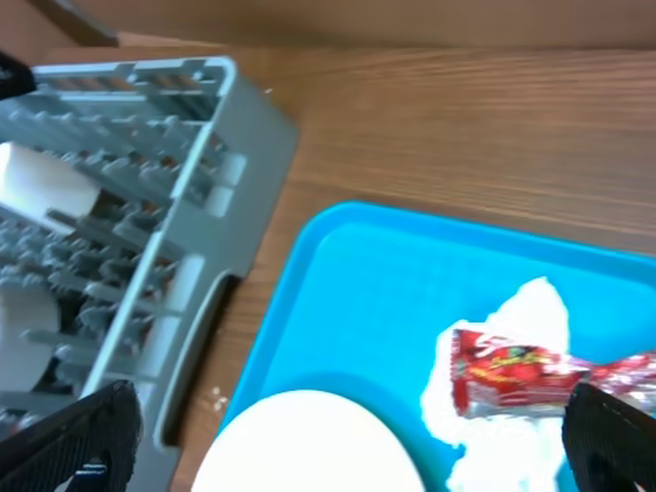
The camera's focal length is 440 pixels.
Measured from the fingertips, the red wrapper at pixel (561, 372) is 21.4 centimetres away.
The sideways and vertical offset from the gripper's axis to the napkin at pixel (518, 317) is 10.9 centimetres right and 9.2 centimetres down.
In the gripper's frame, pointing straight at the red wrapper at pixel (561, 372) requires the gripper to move down.
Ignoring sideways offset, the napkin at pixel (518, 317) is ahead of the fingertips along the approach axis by 17.1 centimetres.
